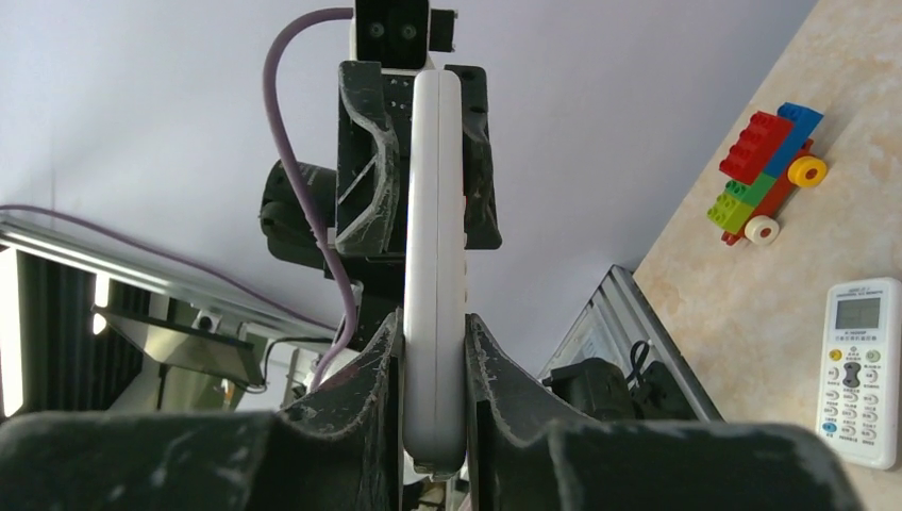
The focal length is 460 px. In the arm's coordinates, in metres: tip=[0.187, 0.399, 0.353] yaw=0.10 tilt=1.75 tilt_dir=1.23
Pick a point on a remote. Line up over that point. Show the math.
Remote: pixel (434, 244)
Going straight down, the gripper lands: right of the image
Gap right in the image ~ 0.027 m, after correcting for the viewing angle (in raw pixels, the point is left of the landing spot)
Gap up in the image ~ -0.009 m
Image right, in the arm's axes = (cos(yaw), sin(yaw)) = (cos(0.10), sin(0.10)) = (0.995, 0.100)
Image up, in the arm's axes = (-sin(yaw), cos(yaw)) = (-0.100, 0.995)
Move = gap right * image right + gap up * image up = 0.027 * (0.995, 0.100) + (-0.009) * (-0.100, 0.995) = (0.028, -0.006) m
Target = tip + move = (0.187, 0.399) + (0.028, -0.006) = (0.215, 0.393) m
Length of the move = sqrt(0.028**2 + (-0.006)**2) = 0.029 m
Lined up before moving (within 0.02 m)? 0.029 >= 0.02, so no
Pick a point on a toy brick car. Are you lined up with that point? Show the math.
Toy brick car: pixel (767, 169)
Going straight down, the gripper lands: right of the image
Gap right in the image ~ 0.110 m, after correcting for the viewing angle (in raw pixels, the point is left of the landing spot)
Gap up in the image ~ 0.301 m
Image right, in the arm's axes = (cos(yaw), sin(yaw)) = (cos(0.10), sin(0.10)) = (0.995, 0.100)
Image up, in the arm's axes = (-sin(yaw), cos(yaw)) = (-0.100, 0.995)
Move = gap right * image right + gap up * image up = 0.110 * (0.995, 0.100) + 0.301 * (-0.100, 0.995) = (0.079, 0.310) m
Target = tip + move = (0.187, 0.399) + (0.079, 0.310) = (0.266, 0.709) m
Length of the move = sqrt(0.079**2 + 0.310**2) = 0.320 m
Lined up (within 0.02 m)? 0.320 >= 0.02, so no
